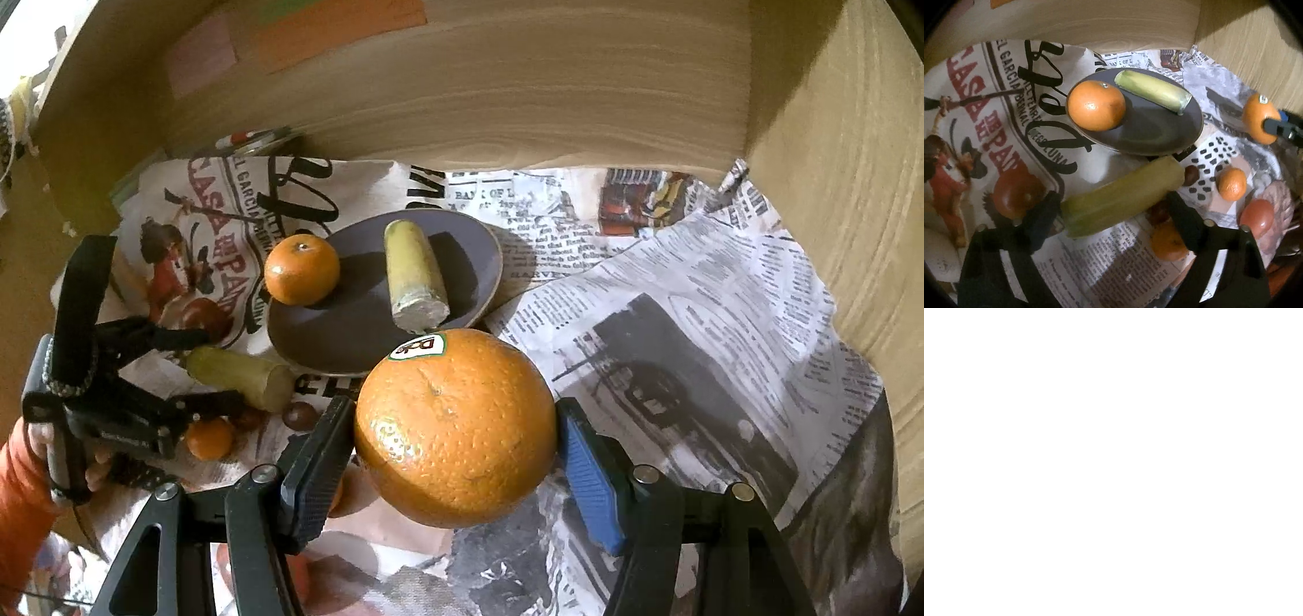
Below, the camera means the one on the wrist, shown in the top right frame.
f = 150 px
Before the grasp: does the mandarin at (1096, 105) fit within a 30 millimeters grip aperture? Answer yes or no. No
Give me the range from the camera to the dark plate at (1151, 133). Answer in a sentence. The distance from the camera to the dark plate at (1151, 133) is 170 millimeters.
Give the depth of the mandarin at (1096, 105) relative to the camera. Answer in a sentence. From the viewpoint of this photo, the mandarin at (1096, 105) is 131 millimeters away.
